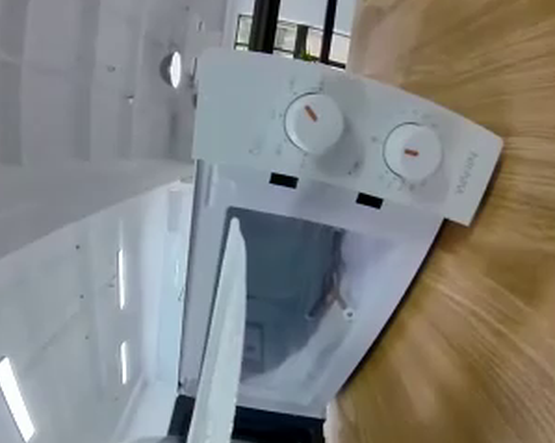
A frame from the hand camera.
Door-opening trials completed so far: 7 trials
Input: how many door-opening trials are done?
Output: 7 trials
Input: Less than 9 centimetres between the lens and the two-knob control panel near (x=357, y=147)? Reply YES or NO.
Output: NO
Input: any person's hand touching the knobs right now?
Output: No, nobody's hand is on them.
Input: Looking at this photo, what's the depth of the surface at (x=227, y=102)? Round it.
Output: 19 centimetres
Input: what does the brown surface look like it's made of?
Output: It looks like wood or a wood-grain laminate.
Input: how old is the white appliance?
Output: Can't tell from a photo.
